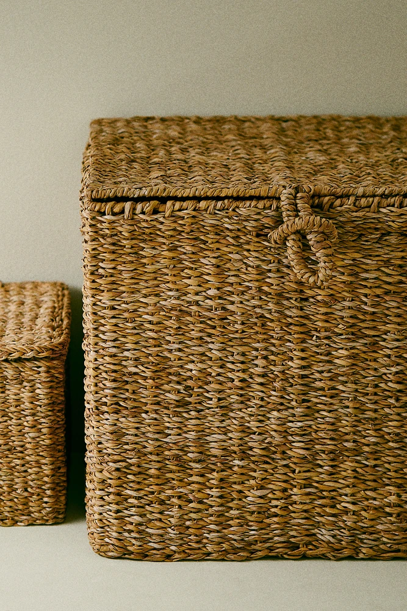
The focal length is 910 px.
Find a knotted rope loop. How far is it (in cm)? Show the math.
Pixel: (312, 232)
Edge pixels: (290, 187), (321, 286)
Size in the image = sqrt((321 - 290)**2 + (286 - 187)**2) = 104 px
True size ~ 10.0 cm
Distance from the camera = focal length * true size / size in the image = 910 * 10.0 / 104 = 87.5 cm
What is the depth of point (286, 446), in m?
0.93
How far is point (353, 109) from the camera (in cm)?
111.7
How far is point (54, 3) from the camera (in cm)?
107.1
